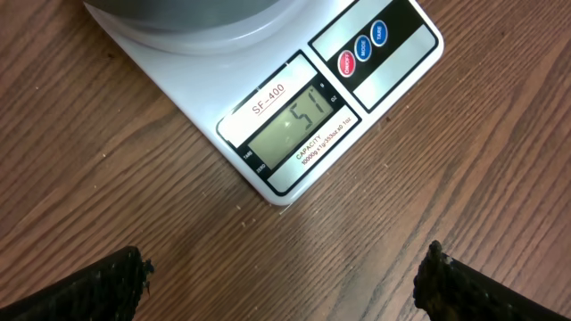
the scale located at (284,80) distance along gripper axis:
9.8cm
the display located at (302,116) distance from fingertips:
9.3cm
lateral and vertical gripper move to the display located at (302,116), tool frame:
right by 0.9cm, then up by 2.2cm
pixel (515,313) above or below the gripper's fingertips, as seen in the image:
below
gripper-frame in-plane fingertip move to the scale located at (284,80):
left by 0.1cm, then up by 4.1cm
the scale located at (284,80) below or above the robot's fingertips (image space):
above
